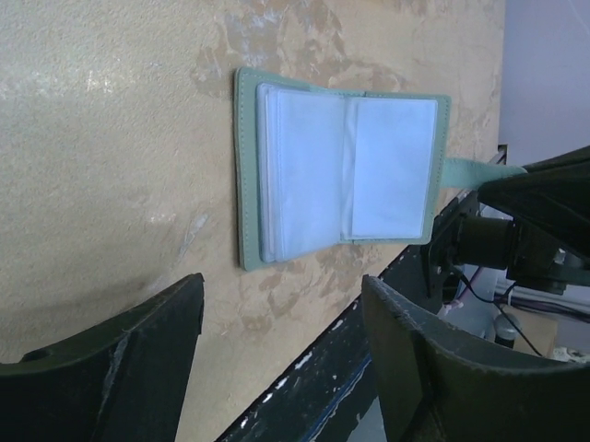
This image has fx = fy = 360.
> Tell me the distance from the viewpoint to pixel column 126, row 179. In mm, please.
About 142 mm
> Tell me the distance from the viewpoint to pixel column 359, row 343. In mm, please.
About 310 mm
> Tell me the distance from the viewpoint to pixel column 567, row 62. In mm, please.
About 544 mm
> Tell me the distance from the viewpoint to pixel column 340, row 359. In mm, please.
About 287 mm
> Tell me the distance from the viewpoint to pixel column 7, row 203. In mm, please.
About 114 mm
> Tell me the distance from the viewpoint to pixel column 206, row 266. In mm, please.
About 178 mm
